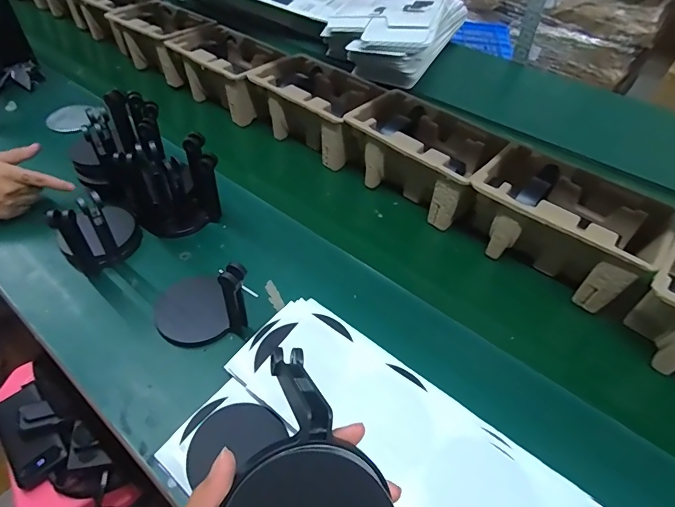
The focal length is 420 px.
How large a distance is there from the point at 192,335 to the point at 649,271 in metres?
0.520

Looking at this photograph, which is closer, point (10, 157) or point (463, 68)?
point (10, 157)

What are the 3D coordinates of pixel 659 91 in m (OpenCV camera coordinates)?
(1.129, -0.569, 1.523)

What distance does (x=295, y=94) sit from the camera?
0.701m

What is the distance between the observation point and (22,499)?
571mm

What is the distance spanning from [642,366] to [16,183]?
2.826 ft

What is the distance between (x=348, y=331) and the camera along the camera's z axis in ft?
1.601

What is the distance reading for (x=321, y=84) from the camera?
29.56 inches

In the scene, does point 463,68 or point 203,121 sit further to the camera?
point 463,68

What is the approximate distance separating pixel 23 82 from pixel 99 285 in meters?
0.630

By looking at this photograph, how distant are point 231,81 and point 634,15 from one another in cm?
158.3

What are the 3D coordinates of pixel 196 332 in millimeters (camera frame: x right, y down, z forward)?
(-167, 93, 480)

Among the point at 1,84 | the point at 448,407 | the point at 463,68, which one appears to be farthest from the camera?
the point at 463,68

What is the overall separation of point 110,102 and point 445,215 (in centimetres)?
50.1

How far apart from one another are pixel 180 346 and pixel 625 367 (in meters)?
0.558

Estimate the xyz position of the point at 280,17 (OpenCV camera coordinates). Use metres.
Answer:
(-0.165, -0.678, 1.189)

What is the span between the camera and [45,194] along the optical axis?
60.7 cm

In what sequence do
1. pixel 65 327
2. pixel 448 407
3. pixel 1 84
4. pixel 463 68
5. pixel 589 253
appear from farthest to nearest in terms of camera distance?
pixel 463 68, pixel 1 84, pixel 589 253, pixel 65 327, pixel 448 407

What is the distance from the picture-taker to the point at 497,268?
0.633 meters

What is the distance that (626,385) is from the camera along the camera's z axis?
0.548m

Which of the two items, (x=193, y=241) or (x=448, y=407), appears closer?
(x=448, y=407)

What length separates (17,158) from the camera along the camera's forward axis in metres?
0.584

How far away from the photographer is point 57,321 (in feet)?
1.575
